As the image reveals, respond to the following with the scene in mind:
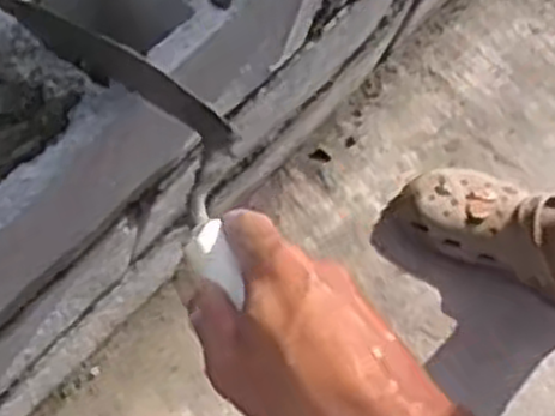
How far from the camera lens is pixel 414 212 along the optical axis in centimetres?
122.4

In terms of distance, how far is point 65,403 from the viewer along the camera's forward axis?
42.12 inches

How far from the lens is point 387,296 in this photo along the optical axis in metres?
1.23

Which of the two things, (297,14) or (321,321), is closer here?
(321,321)

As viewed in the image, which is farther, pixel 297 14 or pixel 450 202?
pixel 450 202

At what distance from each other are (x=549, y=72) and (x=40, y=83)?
98.3 cm

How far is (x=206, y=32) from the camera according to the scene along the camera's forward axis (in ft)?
1.94

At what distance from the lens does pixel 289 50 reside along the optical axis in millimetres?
788

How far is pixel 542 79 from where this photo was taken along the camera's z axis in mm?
1389

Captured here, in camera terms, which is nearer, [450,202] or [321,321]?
[321,321]

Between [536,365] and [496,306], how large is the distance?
79 millimetres

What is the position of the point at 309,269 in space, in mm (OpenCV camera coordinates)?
(12, 26, 426)

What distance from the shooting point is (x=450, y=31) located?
4.580ft

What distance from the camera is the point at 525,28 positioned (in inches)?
55.83

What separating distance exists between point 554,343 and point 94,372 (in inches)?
21.46

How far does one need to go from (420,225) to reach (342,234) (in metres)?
0.09

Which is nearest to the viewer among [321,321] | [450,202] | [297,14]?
[321,321]

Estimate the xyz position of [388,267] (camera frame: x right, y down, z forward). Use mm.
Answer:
(130, 72, 1239)

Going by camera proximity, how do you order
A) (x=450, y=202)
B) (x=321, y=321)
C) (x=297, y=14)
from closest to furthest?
1. (x=321, y=321)
2. (x=297, y=14)
3. (x=450, y=202)

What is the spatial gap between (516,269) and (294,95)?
412 millimetres

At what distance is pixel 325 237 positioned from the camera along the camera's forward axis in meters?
1.25

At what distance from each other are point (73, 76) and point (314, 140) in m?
0.73

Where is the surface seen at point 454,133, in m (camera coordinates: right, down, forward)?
(0.223, -0.099, 1.324)
